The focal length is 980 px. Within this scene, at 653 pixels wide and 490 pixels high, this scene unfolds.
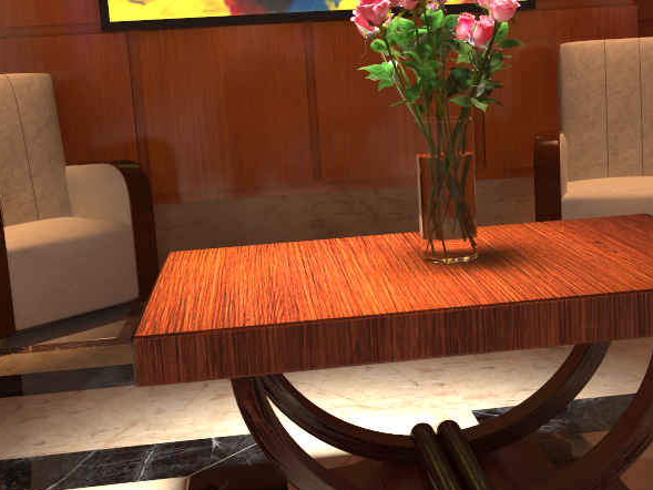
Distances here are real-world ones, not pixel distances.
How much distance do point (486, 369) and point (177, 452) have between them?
97 centimetres

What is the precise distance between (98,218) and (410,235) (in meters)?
2.08

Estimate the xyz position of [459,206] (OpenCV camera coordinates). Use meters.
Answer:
(0.27, -0.08, 1.95)

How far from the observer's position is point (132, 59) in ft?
14.9

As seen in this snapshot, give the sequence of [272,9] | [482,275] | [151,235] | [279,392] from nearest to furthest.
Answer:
[482,275] → [279,392] → [151,235] → [272,9]

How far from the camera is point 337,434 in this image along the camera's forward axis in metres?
2.19

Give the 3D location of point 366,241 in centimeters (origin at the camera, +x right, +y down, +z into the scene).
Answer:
(9, -1, 227)

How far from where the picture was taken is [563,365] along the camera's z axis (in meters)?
2.27

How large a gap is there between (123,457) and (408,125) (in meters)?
2.57

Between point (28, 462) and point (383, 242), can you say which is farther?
point (28, 462)

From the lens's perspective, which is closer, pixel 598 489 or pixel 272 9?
pixel 598 489

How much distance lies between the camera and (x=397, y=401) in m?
2.75

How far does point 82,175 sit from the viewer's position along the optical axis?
4074mm

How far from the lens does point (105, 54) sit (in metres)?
4.50

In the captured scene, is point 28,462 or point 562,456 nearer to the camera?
point 562,456

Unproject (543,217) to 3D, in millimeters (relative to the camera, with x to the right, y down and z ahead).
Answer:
(874, -109, 3906)

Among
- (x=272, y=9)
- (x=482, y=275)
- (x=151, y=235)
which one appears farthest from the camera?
(x=272, y=9)

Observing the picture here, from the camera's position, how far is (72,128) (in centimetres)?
455

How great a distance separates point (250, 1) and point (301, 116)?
22.7 inches

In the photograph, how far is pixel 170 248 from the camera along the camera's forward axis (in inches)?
186

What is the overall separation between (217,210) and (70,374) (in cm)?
161

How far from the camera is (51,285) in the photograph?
12.1ft

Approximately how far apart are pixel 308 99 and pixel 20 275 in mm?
1645
